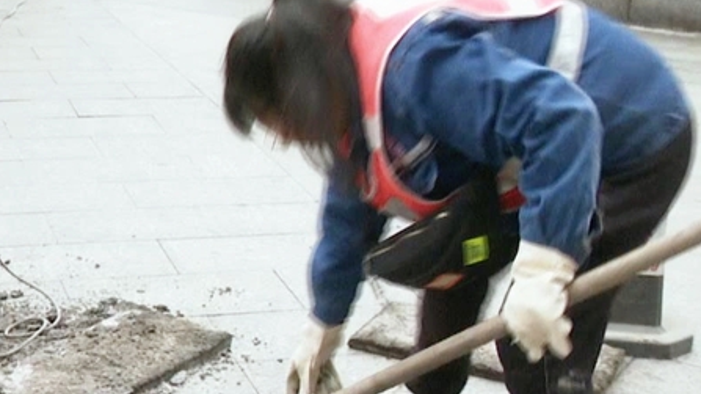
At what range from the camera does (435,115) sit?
2311 mm

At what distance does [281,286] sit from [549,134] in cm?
216

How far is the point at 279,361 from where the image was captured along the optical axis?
3677 millimetres

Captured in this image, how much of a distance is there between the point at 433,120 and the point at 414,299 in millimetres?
1959

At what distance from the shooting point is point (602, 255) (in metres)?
2.53

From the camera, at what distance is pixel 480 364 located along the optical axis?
3.70 metres

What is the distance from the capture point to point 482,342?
8.06ft

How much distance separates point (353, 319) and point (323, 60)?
1.82 m

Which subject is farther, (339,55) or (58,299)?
(58,299)

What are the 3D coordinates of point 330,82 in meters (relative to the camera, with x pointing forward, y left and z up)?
(2.29, 0.04, 0.20)

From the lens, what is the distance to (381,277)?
2557 mm

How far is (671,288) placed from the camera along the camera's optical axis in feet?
14.9

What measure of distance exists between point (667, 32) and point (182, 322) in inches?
224

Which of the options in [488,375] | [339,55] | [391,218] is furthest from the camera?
[488,375]

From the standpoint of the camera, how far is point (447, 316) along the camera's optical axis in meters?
3.11

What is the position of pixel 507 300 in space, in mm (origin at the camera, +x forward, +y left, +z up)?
(2362, -274, -184)

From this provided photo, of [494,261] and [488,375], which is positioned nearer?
[494,261]

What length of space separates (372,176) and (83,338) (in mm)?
1542

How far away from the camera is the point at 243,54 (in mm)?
2281

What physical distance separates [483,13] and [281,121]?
16.1 inches

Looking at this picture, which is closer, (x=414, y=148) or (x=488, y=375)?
(x=414, y=148)

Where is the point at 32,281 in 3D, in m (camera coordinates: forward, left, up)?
(4.10, 1.02, -0.27)

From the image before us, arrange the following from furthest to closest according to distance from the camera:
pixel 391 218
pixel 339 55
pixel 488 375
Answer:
pixel 488 375
pixel 391 218
pixel 339 55
